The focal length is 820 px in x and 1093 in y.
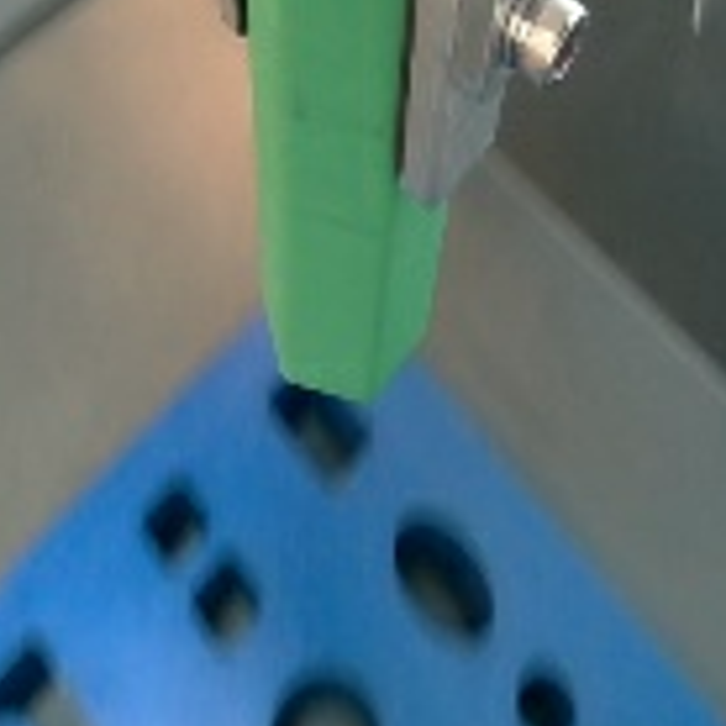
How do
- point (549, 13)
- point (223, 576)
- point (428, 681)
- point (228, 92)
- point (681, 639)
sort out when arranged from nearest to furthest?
point (549, 13) → point (428, 681) → point (223, 576) → point (681, 639) → point (228, 92)

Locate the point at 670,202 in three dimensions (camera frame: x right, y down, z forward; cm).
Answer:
(15.1, -6.0, 41.1)

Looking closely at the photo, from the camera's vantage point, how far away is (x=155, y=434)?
1.138 ft

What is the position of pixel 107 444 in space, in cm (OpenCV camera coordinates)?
(-12.4, 2.9, 39.7)

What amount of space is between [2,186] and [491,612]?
0.31 m

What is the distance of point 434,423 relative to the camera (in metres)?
0.35

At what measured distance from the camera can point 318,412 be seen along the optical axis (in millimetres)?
399

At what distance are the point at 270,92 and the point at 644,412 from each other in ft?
1.07

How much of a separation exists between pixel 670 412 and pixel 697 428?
13 millimetres

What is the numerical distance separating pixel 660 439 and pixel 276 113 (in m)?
0.33

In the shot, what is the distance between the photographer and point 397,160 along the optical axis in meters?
0.14

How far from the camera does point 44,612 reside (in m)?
0.32

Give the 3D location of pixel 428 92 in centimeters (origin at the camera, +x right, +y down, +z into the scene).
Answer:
(1.0, -3.0, 12.0)

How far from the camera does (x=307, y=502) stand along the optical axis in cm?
34.0

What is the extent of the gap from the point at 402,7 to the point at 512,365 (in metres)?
0.32

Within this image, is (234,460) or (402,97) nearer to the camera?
(402,97)

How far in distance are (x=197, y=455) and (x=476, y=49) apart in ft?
0.84

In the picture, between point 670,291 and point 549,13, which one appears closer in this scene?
point 549,13

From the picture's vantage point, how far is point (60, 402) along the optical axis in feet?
1.32

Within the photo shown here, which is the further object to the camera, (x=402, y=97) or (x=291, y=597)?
(x=291, y=597)

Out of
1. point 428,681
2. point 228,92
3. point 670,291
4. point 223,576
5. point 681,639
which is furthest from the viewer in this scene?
point 228,92

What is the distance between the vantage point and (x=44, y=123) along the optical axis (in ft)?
1.52

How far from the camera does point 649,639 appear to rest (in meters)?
0.33
